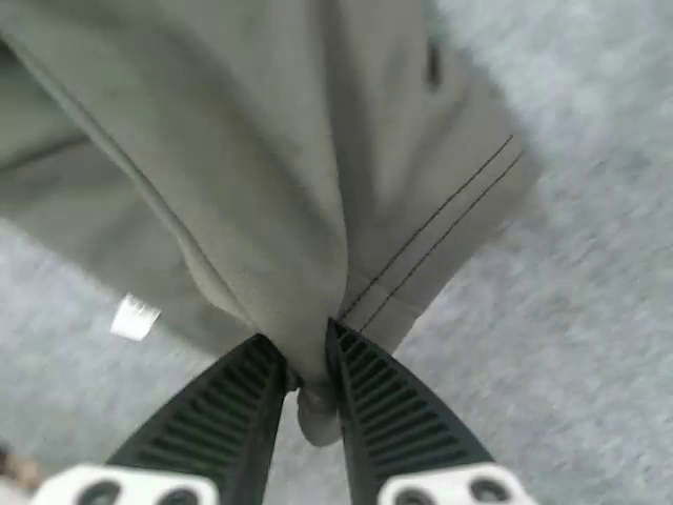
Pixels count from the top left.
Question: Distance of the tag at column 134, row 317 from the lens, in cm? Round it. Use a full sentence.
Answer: From where the picture was taken, the tag at column 134, row 317 is about 21 centimetres away.

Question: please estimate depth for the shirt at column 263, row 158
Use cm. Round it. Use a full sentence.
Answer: In camera coordinates, the shirt at column 263, row 158 has a depth of 15 centimetres.

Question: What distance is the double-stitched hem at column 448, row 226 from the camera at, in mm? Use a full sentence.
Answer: In this image, the depth of the double-stitched hem at column 448, row 226 is roughly 188 millimetres.

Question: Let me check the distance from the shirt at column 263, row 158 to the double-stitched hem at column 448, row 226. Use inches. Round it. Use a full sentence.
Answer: Taking depth into account, the shirt at column 263, row 158 and the double-stitched hem at column 448, row 226 are 3 inches apart.

